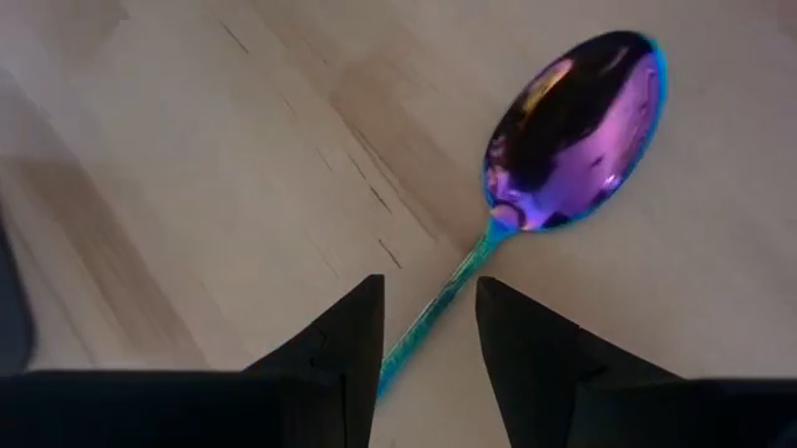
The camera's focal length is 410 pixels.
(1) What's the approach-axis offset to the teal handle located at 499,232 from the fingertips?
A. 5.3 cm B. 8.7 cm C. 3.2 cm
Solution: C. 3.2 cm
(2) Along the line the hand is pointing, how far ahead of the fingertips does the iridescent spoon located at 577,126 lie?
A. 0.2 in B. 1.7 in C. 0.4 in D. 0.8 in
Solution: D. 0.8 in
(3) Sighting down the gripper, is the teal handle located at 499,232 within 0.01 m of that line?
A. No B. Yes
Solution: A. No
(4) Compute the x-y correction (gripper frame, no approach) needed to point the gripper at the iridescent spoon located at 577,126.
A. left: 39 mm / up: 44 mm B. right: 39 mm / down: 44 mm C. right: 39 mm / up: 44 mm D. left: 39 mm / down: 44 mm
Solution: C. right: 39 mm / up: 44 mm
